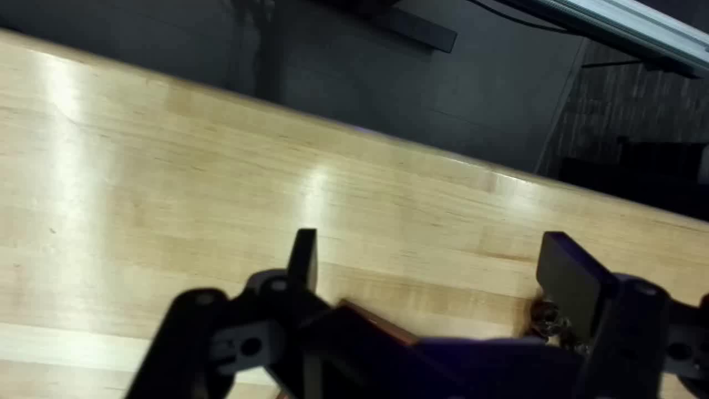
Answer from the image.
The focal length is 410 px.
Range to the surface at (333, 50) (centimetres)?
120.0
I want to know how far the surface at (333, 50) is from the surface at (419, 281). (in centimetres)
102.1
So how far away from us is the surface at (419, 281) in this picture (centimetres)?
32.1
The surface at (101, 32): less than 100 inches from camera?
yes
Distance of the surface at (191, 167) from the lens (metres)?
0.268
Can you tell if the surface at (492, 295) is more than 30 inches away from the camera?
no
